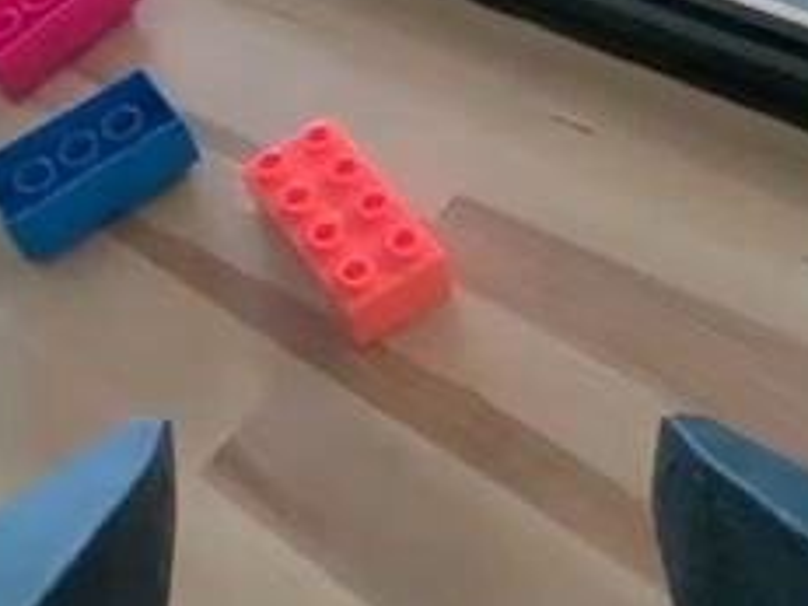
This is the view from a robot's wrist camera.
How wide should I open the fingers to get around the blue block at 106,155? 39mm
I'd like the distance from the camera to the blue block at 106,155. 363mm
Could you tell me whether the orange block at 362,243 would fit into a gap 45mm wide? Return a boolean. true
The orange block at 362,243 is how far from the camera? 317mm
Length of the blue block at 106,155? 64mm
